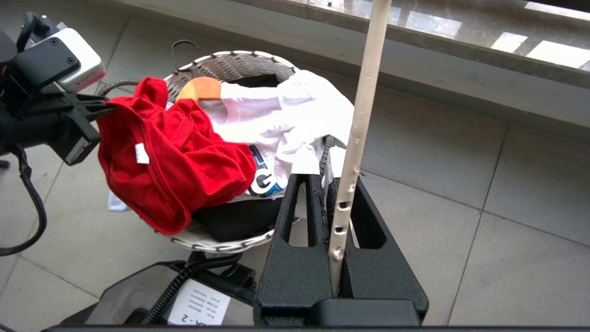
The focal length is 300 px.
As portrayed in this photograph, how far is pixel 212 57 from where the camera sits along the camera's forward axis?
0.541 meters

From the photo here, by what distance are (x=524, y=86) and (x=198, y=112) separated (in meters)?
0.629

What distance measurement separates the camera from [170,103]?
556 mm

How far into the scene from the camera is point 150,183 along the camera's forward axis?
43.1 cm

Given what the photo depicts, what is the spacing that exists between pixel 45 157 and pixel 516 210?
4.501 feet

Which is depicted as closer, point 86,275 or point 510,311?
point 510,311

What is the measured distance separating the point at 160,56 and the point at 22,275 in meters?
0.795

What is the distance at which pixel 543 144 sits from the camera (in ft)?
2.371

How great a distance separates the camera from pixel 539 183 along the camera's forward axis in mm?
714

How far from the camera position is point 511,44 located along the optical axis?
1.690 feet

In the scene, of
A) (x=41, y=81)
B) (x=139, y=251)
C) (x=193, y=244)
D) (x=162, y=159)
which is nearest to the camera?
(x=41, y=81)

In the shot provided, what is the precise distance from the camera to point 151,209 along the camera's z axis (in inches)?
17.56

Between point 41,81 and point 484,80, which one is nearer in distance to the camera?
point 41,81

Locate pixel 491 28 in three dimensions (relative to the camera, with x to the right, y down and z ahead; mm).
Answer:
(343, -239, 524)

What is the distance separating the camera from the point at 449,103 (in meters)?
0.767

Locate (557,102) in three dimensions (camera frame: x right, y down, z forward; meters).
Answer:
(0.532, -0.126, 0.605)

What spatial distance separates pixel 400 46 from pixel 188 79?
425mm

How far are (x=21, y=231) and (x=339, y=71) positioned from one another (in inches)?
43.00

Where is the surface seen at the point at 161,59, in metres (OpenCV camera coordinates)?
(-0.431, -0.338, 0.961)

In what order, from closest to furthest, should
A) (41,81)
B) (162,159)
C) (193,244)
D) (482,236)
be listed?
1. (41,81)
2. (162,159)
3. (193,244)
4. (482,236)

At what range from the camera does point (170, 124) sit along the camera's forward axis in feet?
1.469

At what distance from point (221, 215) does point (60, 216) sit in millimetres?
745

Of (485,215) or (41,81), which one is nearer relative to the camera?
(41,81)
